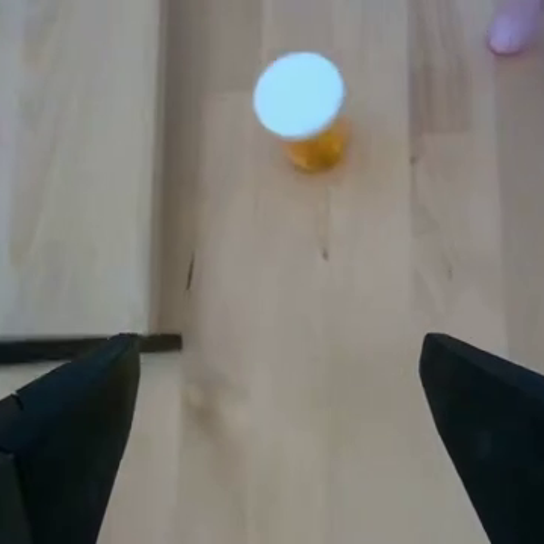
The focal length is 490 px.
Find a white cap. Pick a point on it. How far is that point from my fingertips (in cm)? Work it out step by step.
Where the fingertips would meet: at (277, 362), depth ≈ 11.0 cm
White cap: at (299, 89), depth ≈ 24.7 cm
Ahead = object depth - fingertip depth = 24.7 - 11.0 = 13.7 cm
Right of the fingertips ≈ 2.4 cm
Down from the fingertips ≈ -11.4 cm
Distance = sqrt(ahead^2 + right^2 + down^2) = sqrt(13.7^2 + 2.4^2 + (-11.4)^2) = 18.0 cm
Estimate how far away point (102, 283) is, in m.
0.289
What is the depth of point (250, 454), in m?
0.294
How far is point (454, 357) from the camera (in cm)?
9.1
